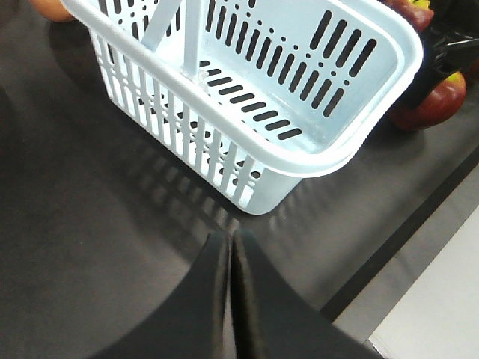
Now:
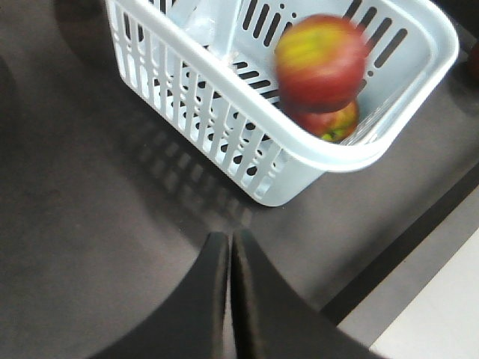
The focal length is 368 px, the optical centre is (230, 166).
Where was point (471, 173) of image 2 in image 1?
[454, 173]
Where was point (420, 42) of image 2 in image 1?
[388, 50]
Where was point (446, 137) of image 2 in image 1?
[428, 139]
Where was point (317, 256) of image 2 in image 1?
[304, 260]
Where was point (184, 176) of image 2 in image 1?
[172, 189]
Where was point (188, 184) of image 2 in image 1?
[176, 197]
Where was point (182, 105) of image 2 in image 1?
[165, 122]
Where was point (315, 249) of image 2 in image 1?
[302, 254]
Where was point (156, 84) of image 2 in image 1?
[140, 103]
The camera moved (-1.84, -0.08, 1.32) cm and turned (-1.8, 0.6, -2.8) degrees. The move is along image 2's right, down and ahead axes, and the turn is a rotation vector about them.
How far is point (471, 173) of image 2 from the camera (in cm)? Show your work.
Same point in image 1: (454, 173)
Lens distortion: small
Without the rotation = (454, 173) rotated by (1.8, -0.6, 2.8) degrees = (448, 172)
Shift in x = 448 - 471 = -23 px
Pixels from centre = 448 - 230 = 218 px
Depth = (focal length × move right - pixels from centre × move ahead) / shift = (368 × (-1.84) - 218 × 1.32) / (-23) = (-677.12 - 287.76) / (-23) = -964.88 / (-23) = 42.0 cm
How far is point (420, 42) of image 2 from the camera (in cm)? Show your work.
Same point in image 1: (388, 50)
Lens distortion: small
Without the rotation = (388, 50) rotated by (1.8, -0.6, 2.8) degrees = (391, 46)
Shift in x = 391 - 420 = -29 px
Pixels from centre = 391 - 230 = 161 px
Depth = (focal length × move right - pixels from centre × move ahead) / shift = (368 × (-1.84) - 161 × 1.32) / (-29) = (-677.12 - 212.52) / (-29) = -889.64 / (-29) = 30.7 cm
